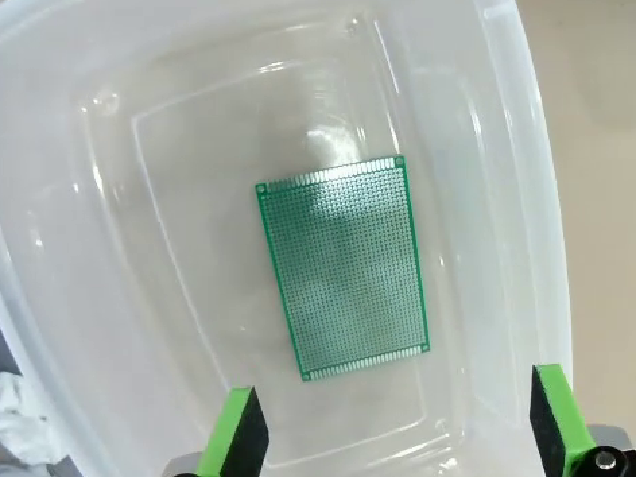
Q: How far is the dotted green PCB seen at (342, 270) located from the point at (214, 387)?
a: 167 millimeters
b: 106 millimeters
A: b
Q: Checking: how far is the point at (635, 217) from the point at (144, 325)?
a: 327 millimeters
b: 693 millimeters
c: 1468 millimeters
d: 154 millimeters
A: a
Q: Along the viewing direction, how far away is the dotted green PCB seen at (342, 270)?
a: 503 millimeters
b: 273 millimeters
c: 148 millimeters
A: b
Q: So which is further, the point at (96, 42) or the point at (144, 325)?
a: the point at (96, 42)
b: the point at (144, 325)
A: b
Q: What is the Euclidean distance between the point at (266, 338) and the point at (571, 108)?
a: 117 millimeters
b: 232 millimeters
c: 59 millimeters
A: b
